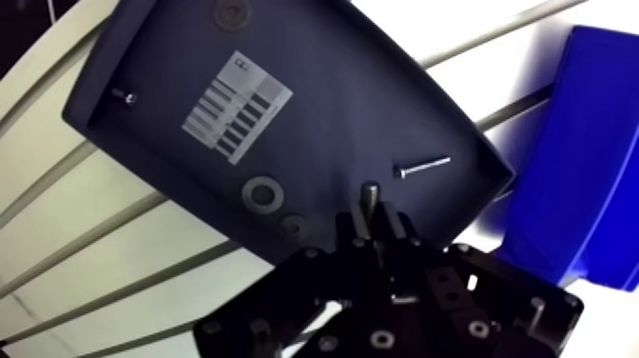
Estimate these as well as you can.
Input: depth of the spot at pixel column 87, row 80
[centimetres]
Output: 14.6
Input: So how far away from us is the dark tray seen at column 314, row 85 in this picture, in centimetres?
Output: 17.8
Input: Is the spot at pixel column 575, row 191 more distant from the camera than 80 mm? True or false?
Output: true
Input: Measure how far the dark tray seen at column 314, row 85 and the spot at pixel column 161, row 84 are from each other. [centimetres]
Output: 7.9
